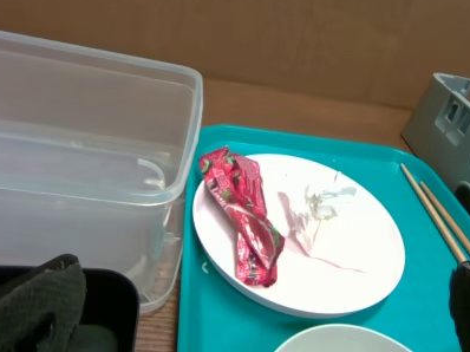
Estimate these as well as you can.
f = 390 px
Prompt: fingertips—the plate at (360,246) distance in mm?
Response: 267 millimetres

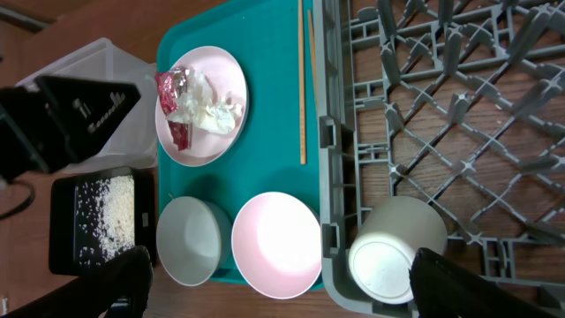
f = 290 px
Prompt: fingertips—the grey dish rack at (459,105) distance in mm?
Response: 204 millimetres

